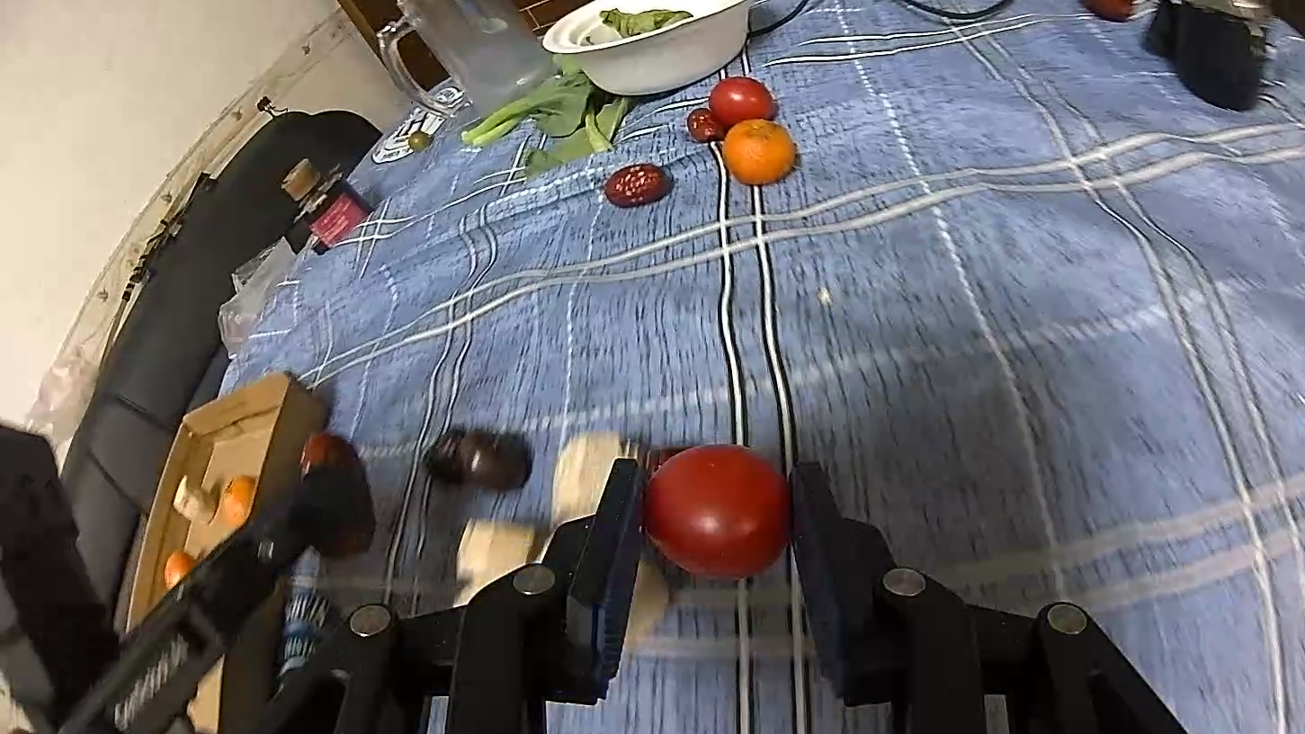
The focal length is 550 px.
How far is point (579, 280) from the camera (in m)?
0.252
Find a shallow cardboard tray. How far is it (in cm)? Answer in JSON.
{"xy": [252, 432], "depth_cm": 29.9}
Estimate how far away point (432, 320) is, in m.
0.286
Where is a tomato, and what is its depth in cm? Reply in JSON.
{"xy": [717, 505], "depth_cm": 10.7}
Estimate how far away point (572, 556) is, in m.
0.089
